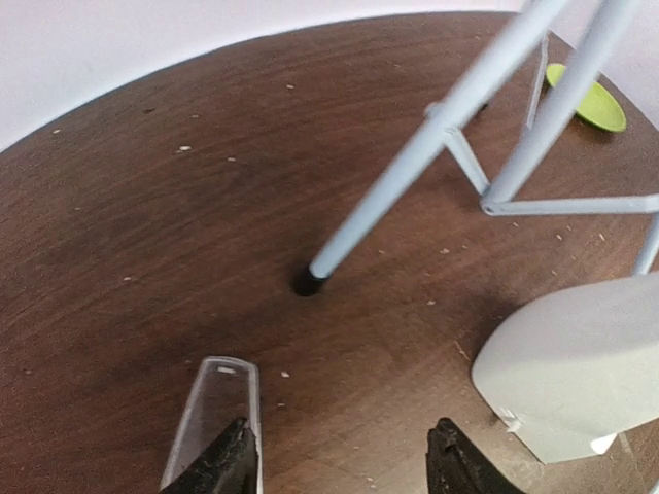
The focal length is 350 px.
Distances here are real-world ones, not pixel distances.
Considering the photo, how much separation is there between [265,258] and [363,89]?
0.235m

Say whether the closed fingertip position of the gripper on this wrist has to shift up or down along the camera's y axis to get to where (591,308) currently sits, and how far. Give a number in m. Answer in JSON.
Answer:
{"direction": "up", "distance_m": 0.024}

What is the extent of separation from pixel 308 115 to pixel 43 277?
310mm

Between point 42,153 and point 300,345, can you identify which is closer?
point 300,345

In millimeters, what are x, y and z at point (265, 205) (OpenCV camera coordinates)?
(-62, -45, 289)

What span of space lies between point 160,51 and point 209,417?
45.1 centimetres

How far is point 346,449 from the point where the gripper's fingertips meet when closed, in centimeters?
13.9

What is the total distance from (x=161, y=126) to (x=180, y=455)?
1.053 feet

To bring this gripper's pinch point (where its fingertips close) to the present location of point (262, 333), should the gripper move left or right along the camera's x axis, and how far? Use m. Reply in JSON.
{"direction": "left", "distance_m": 0.056}

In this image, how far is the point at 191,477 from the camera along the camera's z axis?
6.1 cm

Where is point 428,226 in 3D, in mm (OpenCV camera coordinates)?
(77, -26, 289)

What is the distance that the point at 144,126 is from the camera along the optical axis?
0.327m

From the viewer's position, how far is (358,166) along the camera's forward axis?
1.028ft

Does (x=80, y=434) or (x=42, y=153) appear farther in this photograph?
(x=42, y=153)

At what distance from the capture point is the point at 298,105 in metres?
0.347

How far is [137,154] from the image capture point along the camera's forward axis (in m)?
0.309

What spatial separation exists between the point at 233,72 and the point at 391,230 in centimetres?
28.2

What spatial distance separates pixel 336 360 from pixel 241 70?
1.157ft

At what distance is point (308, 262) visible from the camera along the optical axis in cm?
26.8

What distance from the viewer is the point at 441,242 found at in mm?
283

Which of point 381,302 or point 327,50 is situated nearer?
point 381,302

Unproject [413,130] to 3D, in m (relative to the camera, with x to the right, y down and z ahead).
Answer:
(0.078, -0.133, 0.340)

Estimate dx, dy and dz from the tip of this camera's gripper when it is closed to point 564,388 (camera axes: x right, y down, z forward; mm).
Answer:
(124, 19, 62)

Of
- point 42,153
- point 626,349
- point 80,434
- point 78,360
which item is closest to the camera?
point 626,349

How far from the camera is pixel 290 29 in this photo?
0.428 m

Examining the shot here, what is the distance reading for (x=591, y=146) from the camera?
0.366 metres

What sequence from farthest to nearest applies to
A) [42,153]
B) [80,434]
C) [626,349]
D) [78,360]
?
[42,153], [78,360], [80,434], [626,349]
